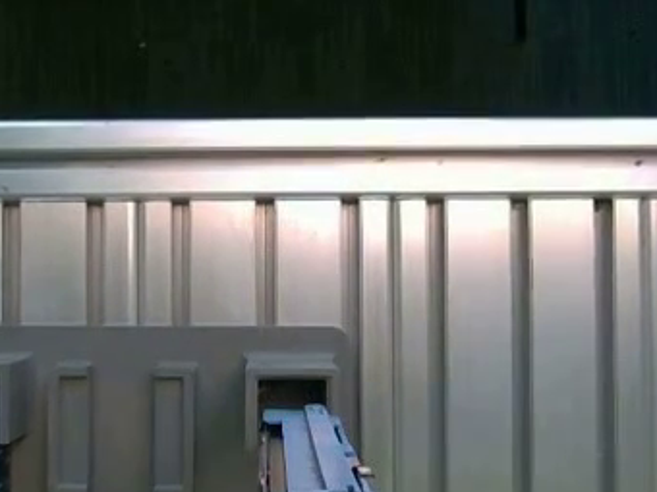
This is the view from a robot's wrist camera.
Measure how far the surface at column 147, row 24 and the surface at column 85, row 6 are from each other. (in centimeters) 10.0 centimeters
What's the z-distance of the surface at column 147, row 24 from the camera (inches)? 46.1 inches
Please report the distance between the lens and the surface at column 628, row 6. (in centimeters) 122.5 centimeters
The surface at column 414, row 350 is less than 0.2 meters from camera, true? no
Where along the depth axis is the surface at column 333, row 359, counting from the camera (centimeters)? 34.1 centimeters
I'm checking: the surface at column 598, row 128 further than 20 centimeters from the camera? yes
